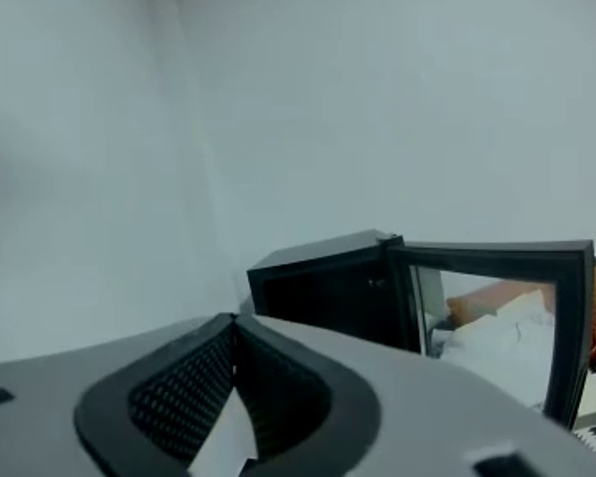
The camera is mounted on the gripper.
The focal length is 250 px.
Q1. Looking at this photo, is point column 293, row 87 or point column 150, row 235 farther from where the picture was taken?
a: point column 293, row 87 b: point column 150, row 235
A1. a

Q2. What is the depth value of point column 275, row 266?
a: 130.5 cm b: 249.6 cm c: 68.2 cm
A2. c

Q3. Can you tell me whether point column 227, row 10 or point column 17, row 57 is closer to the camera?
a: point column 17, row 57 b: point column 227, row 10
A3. a

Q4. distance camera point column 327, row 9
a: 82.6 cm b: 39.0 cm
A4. a

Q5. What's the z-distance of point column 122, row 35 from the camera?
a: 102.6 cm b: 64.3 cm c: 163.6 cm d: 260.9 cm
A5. b

